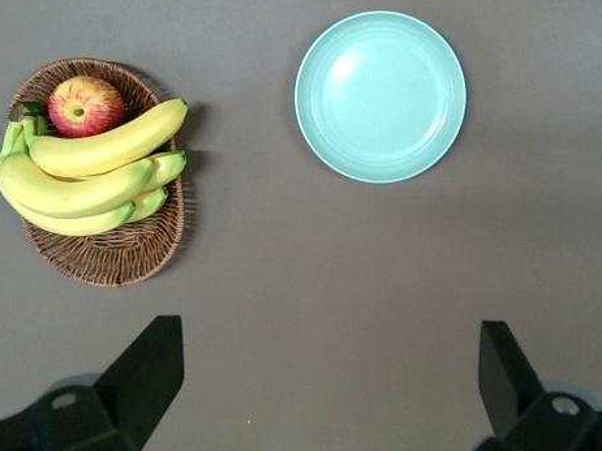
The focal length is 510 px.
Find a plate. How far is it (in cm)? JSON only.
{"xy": [381, 87], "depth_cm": 60.4}
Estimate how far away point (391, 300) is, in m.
0.652
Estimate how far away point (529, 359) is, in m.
0.660
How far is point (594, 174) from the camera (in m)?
0.618
